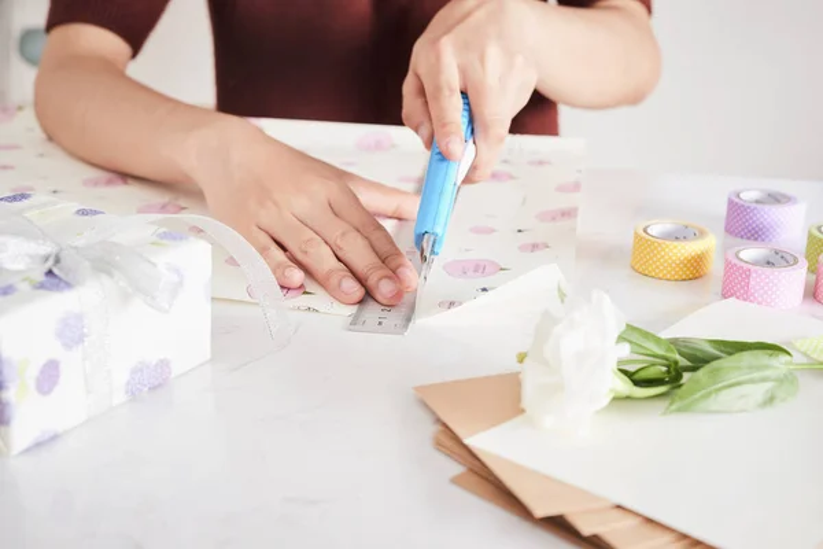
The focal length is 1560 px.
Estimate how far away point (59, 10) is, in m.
1.289
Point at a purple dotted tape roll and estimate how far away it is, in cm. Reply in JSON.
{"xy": [764, 216], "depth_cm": 101.0}
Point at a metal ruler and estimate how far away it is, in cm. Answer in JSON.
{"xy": [383, 316], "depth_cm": 89.1}
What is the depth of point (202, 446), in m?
0.752
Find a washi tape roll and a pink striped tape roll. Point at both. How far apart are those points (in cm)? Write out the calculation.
Washi tape roll: at (672, 250), depth ≈ 94.0 cm
Pink striped tape roll: at (764, 276), depth ≈ 89.9 cm
Offset in the image plane ≈ 4.9 cm
Depth offset = 94.0 − 89.9 = 4.1 cm
Total distance = √(offset in the image plane² + depth offset²) = √(4.9² + 4.1²) = 6.4 cm
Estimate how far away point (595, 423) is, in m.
0.749
